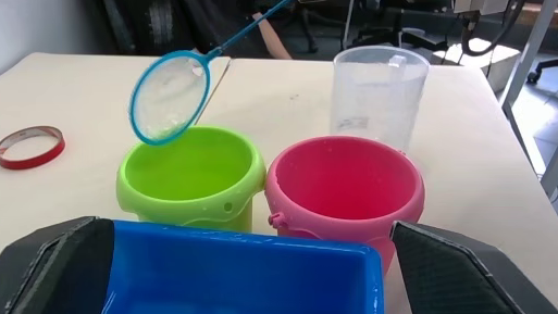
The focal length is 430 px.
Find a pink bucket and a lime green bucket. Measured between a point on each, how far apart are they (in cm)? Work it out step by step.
Pink bucket: pixel (335, 187), depth: about 33.0 cm
Lime green bucket: pixel (181, 178), depth: about 34.5 cm
Offset across the image: about 12.1 cm
Depth offset = 34.5 - 33.0 = 1.5 cm
Total distance = sqrt(offset across the image^2 + depth offset^2) = sqrt(12.1^2 + 1.5^2) = 12.2 cm
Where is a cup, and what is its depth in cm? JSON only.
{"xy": [367, 114], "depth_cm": 38.8}
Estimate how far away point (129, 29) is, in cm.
92.7
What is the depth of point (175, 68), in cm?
32.2
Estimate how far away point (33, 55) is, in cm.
79.7
